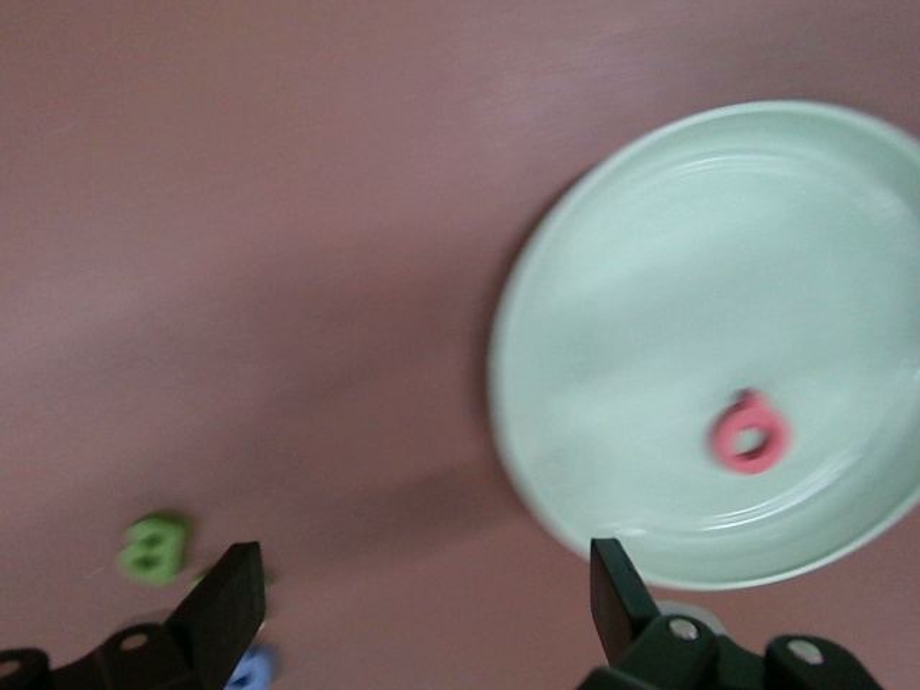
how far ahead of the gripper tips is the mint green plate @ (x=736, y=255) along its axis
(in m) 0.075 metres from the fingertips.
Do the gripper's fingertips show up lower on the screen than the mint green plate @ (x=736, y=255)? Yes.
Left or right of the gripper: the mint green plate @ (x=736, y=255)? Right.
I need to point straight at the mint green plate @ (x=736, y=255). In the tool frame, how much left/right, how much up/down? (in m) Move 0.125 metres right and 0.090 metres up.
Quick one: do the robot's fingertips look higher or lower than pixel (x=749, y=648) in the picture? In the picture, the robot's fingertips appear higher than pixel (x=749, y=648).
